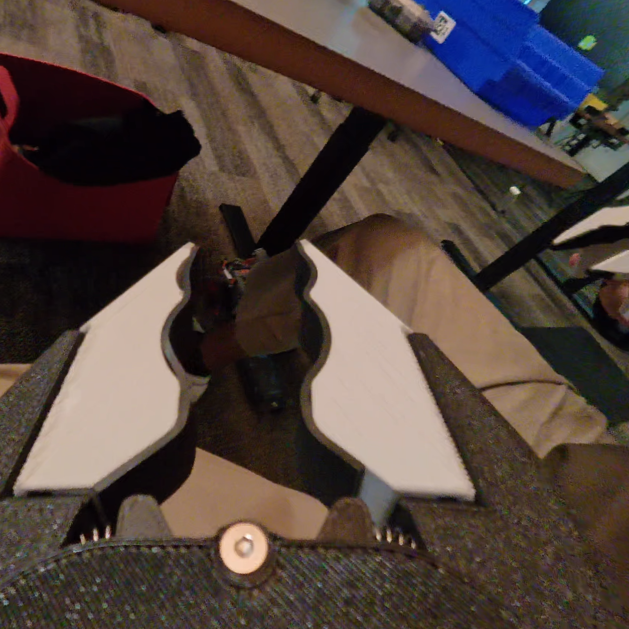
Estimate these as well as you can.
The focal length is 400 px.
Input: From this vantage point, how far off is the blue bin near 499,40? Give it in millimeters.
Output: 565
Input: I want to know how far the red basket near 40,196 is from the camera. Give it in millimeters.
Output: 738
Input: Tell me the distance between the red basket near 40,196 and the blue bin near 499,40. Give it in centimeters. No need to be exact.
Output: 83
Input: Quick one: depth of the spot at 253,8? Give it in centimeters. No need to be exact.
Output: 27
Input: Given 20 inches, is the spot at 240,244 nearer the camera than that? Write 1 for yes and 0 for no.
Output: 0
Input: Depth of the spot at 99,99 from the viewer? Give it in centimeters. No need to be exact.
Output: 95
